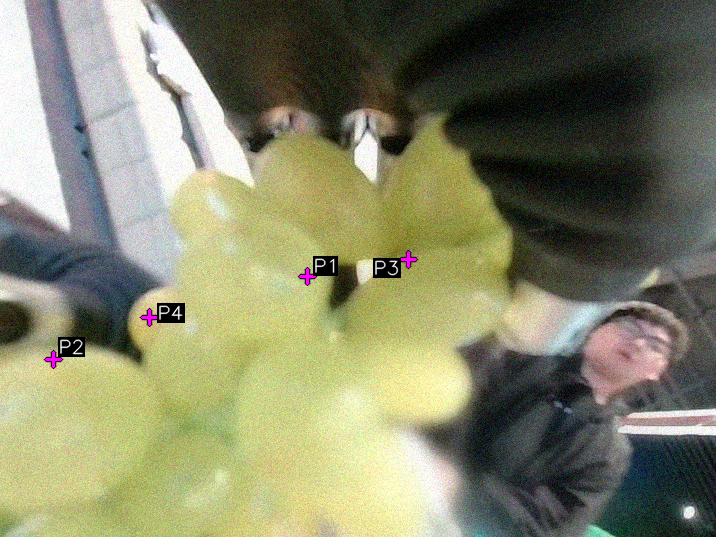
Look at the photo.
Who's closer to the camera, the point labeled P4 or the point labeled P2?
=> the point labeled P2
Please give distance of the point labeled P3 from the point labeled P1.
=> 2.7 cm
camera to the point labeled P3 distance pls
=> 9.3 cm
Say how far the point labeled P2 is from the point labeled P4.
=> 2.8 cm
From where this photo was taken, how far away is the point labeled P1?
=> 8.5 cm
